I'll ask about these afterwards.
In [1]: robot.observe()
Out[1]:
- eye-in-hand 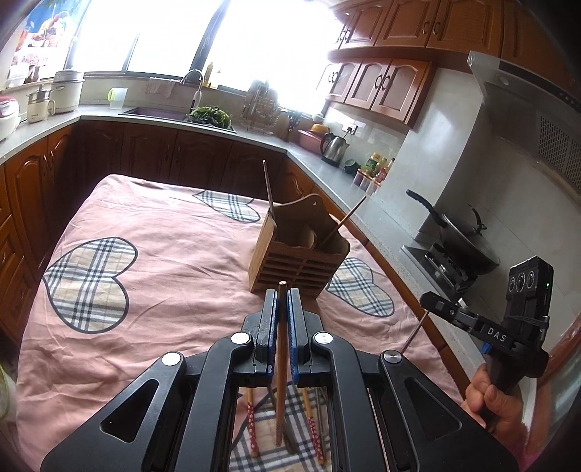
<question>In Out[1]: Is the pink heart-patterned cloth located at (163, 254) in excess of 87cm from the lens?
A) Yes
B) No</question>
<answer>B</answer>
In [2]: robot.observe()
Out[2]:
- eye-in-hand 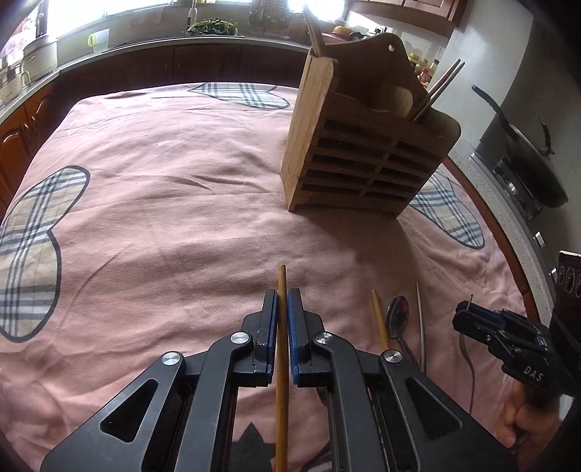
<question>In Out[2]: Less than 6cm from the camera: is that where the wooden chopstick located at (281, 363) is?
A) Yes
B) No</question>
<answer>B</answer>
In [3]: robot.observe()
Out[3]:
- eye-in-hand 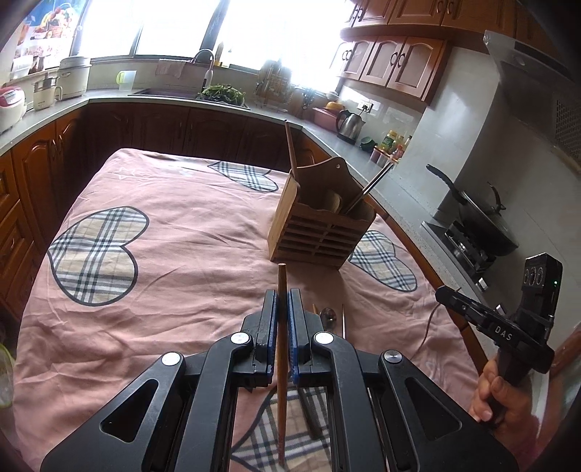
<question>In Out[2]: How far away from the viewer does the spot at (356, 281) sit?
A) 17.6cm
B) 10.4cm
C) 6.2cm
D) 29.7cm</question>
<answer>A</answer>
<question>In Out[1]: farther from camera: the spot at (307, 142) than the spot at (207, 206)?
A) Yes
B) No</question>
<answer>A</answer>
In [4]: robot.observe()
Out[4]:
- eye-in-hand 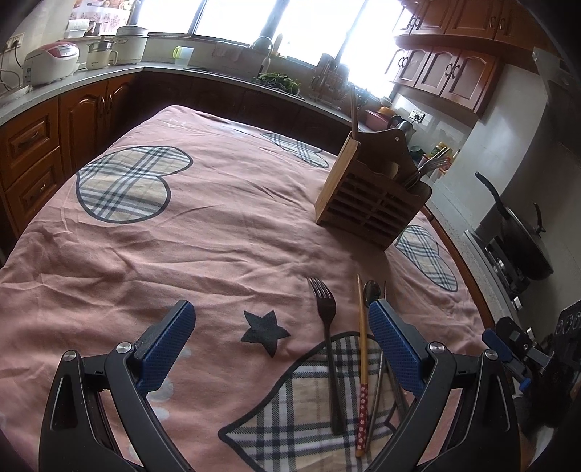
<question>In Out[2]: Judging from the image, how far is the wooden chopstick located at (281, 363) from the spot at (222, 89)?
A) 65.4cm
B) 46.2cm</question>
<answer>B</answer>
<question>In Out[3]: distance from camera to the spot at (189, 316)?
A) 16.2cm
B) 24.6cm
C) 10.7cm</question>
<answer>B</answer>
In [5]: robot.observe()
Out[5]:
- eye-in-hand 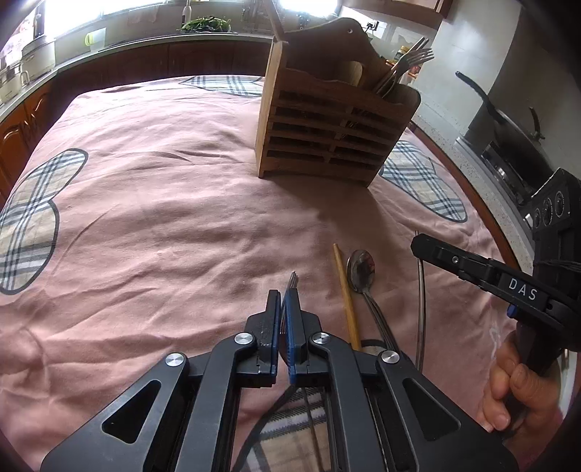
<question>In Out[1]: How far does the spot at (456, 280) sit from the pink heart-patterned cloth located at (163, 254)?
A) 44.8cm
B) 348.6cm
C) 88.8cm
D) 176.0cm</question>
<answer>C</answer>
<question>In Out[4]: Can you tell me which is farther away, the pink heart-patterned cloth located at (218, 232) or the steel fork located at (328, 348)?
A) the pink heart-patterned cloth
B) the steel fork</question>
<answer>A</answer>
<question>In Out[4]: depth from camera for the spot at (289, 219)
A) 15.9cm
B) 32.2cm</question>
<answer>B</answer>
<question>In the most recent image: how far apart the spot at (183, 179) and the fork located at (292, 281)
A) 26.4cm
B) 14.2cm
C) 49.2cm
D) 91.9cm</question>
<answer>B</answer>
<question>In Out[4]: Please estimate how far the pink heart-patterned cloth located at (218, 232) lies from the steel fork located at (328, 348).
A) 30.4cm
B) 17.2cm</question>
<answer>B</answer>
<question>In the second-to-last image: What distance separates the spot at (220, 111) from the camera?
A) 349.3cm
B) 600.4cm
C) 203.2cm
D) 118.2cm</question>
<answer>D</answer>
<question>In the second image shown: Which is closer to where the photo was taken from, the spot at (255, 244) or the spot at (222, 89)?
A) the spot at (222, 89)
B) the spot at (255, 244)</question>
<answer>B</answer>
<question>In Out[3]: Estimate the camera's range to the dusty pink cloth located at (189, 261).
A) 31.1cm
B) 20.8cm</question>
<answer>A</answer>
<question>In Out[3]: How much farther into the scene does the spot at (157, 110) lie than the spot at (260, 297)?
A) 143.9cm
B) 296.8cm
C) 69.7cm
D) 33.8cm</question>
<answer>C</answer>
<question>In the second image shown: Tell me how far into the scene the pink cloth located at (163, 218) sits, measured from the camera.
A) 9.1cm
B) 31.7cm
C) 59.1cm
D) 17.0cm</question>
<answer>D</answer>
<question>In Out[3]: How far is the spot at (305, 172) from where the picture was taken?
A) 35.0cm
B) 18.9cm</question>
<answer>A</answer>
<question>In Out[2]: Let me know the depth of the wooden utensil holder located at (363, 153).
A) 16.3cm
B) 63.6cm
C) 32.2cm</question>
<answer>A</answer>
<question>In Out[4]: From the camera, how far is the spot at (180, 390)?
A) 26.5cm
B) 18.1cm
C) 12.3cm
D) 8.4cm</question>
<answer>C</answer>
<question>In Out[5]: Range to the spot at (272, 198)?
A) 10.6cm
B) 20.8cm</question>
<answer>B</answer>
